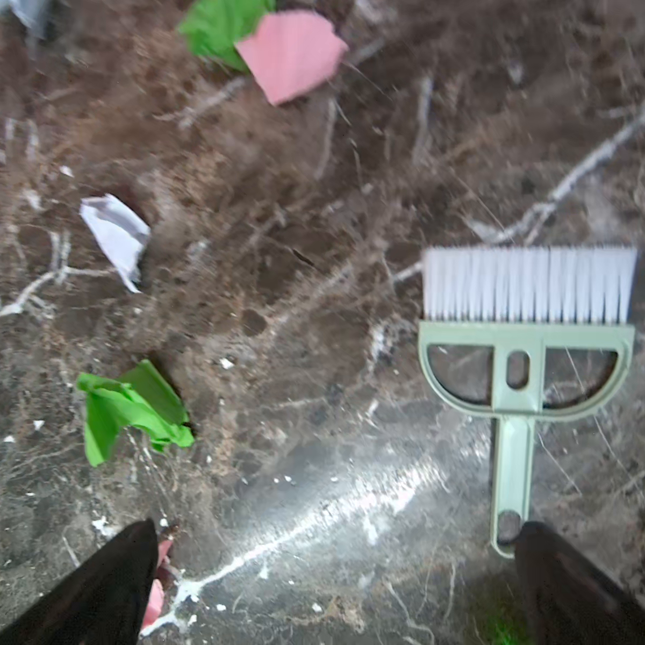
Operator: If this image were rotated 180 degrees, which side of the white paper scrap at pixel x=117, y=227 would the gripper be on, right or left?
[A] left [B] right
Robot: A
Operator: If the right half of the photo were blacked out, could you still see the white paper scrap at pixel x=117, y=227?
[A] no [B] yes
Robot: B
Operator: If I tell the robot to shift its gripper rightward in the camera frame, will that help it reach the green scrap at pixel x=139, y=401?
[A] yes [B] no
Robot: B
